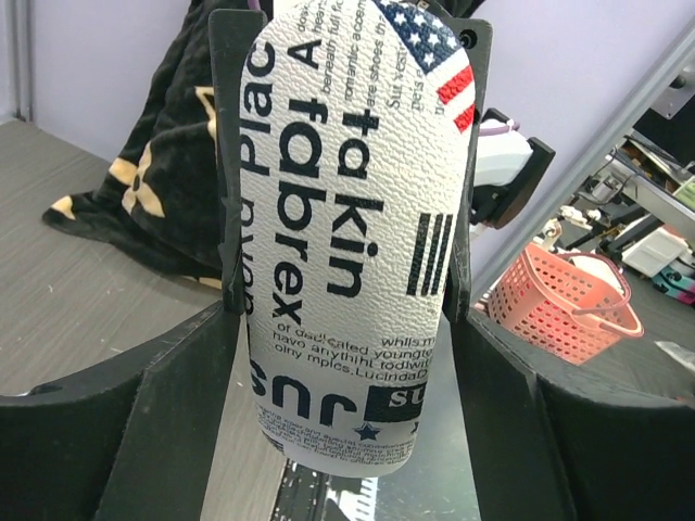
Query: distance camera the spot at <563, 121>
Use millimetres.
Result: 709 millimetres
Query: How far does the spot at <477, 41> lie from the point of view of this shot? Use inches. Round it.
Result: 7 inches
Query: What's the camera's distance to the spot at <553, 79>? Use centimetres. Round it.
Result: 68 centimetres
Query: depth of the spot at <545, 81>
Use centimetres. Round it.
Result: 68 centimetres
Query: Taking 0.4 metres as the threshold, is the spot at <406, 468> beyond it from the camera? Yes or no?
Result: Yes
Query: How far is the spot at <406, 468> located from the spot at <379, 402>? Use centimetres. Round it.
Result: 56 centimetres
